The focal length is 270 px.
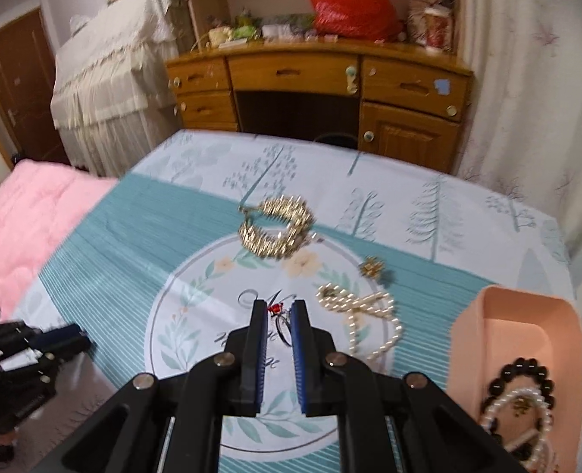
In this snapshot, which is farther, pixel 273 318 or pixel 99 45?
pixel 99 45

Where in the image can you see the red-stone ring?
(281,321)

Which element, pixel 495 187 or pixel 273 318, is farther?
pixel 495 187

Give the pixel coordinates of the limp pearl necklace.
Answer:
(365, 308)

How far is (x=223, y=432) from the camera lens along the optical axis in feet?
0.470

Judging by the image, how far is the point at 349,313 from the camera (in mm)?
197

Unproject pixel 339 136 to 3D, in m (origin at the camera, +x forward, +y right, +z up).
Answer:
(1.205, 0.236, 0.486)

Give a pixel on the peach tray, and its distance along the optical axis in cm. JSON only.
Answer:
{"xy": [467, 330], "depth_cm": 14.8}

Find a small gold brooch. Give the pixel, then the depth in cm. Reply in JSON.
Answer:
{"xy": [372, 267], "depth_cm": 20.8}

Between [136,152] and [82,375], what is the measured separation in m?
1.464

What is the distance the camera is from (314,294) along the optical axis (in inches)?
8.38

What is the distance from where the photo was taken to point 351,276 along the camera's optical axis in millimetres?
221

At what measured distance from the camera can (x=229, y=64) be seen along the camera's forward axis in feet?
2.709

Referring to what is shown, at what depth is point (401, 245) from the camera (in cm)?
23.7

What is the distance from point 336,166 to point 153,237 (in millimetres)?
239

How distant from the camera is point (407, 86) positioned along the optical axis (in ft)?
2.148

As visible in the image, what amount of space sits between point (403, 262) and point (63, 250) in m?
0.435

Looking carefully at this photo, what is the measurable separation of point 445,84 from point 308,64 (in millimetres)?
442

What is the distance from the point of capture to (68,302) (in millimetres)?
219

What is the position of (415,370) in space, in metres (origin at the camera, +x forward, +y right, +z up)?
(0.161, 0.093, -0.098)

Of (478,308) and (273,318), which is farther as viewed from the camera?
(273,318)

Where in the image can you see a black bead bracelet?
[523, 377]
